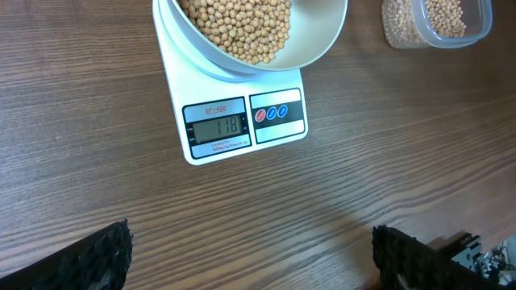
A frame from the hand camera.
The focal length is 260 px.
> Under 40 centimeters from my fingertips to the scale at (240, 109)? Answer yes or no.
yes
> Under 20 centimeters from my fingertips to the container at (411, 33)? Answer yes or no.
no
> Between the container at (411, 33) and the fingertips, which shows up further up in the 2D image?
the container at (411, 33)
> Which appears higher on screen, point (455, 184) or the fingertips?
point (455, 184)
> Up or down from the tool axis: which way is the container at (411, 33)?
up
